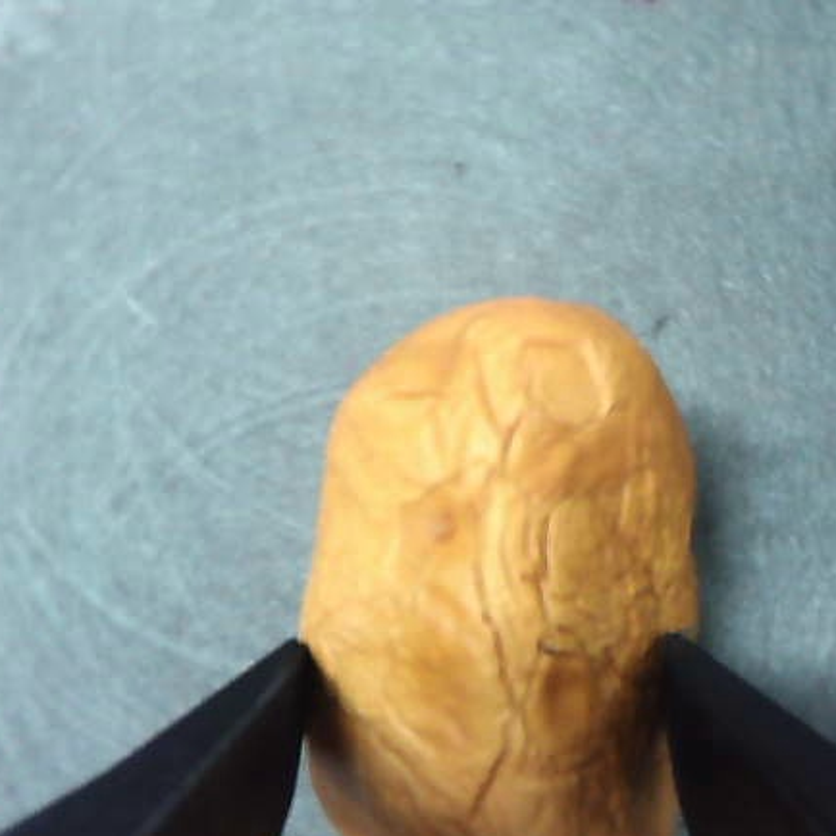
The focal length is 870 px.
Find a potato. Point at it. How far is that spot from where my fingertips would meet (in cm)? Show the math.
Where the fingertips would meet: pixel (488, 668), depth ~ 12.3 cm
Potato: pixel (501, 567), depth ~ 10.4 cm
Forward = object depth - fingertip depth = 10.4 - 12.3 = -1.9 cm
Right of the fingertips ~ 0.1 cm
Down from the fingertips ~ -1.7 cm
Total distance = sqrt(forward**2 + right**2 + down**2) = sqrt((-1.9)**2 + 0.1**2 + (-1.7)**2) = 2.6 cm
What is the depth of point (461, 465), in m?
0.108
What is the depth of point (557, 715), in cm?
10.5
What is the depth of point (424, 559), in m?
0.107
